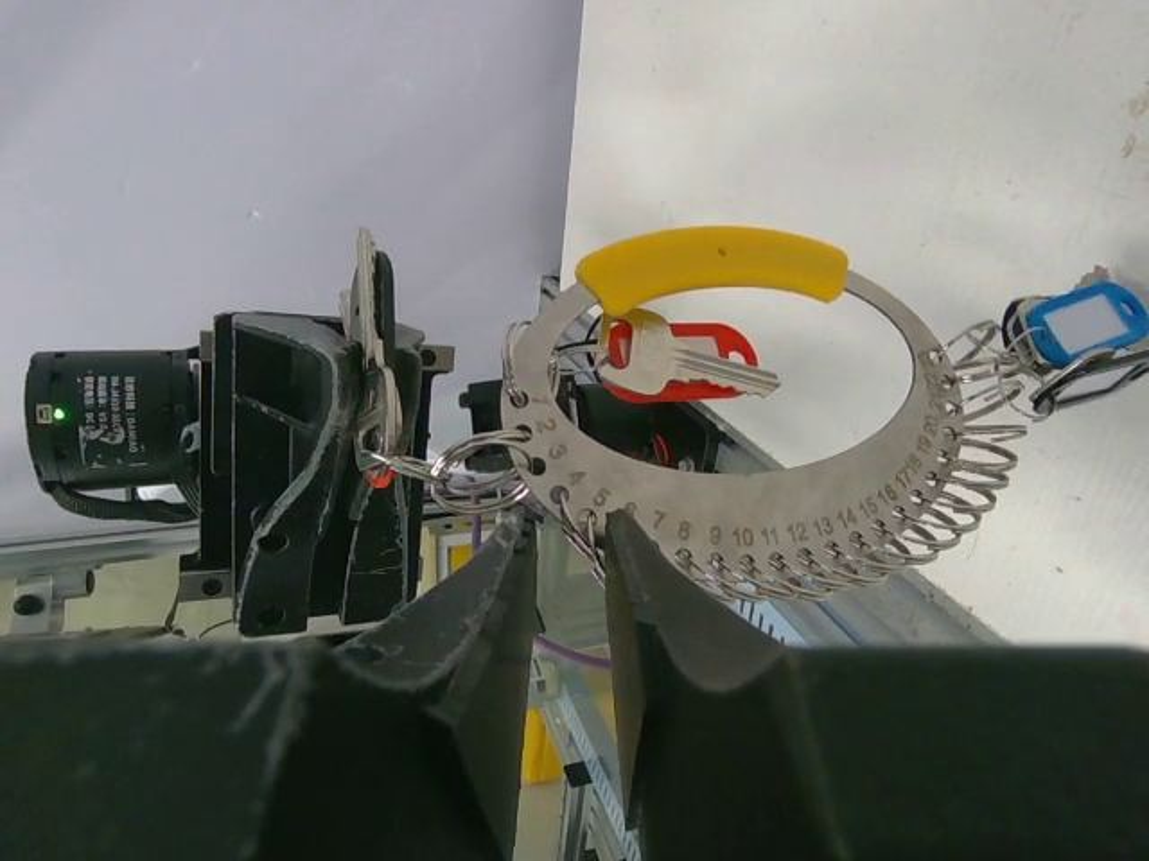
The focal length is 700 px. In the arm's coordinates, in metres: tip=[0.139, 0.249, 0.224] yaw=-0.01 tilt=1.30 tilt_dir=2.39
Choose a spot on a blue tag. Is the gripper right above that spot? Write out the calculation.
Blue tag: pixel (1099, 314)
Going straight down, the gripper lands at: (591, 515)
Gap right in the picture ≈ -0.022 m, ignoring height (the point only appears right of the landing spot because of the viewpoint)
Gap up in the picture ≈ 0.044 m
Picture right, in the arm's axes = (cos(yaw), sin(yaw)) = (cos(-0.01), sin(-0.01)) = (1.000, -0.010)
Picture up, in the arm's axes = (-sin(yaw), cos(yaw)) = (0.010, 1.000)
Move = gap right · picture right + gap up · picture up = -0.022 · (1.000, -0.010) + 0.044 · (0.010, 1.000) = (-0.022, 0.044) m
Target = tip + move = (0.139, 0.249) + (-0.022, 0.044) = (0.117, 0.293) m
Length of the move = √((-0.022)² + 0.044²) = 0.049 m
Lined up (within 0.02 m)? 0.049 ≥ 0.02, so no
